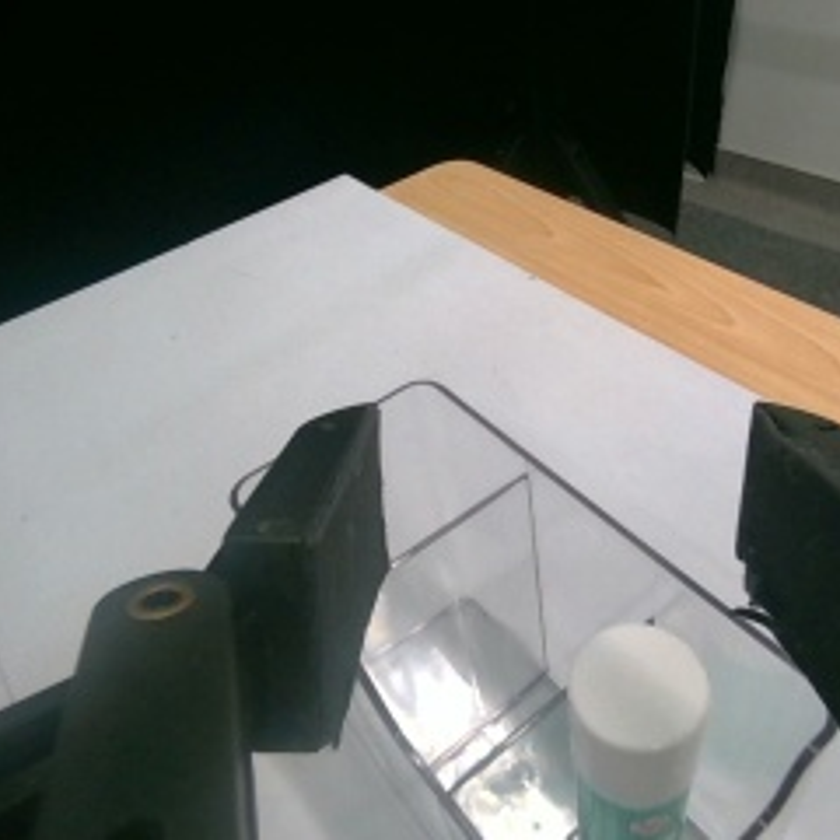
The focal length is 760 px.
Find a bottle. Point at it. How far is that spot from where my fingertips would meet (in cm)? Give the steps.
Where the fingertips would meet: pixel (555, 463), depth ≈ 11.2 cm
Bottle: pixel (642, 712), depth ≈ 13.7 cm
Ahead = object depth − fingertip depth = 13.7 − 11.2 = 2.5 cm
Right of the fingertips ≈ 1.8 cm
Down from the fingertips ≈ 4.6 cm
Straight-line distance = √(ahead² + right² + down²) = √(2.5² + 1.8² + 4.6²) = 5.5 cm
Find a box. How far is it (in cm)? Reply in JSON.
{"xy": [491, 579], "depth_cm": 20.1}
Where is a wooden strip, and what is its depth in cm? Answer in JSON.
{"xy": [838, 376], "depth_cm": 36.5}
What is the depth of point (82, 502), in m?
0.322
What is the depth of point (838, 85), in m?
1.540
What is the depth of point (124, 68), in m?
0.747
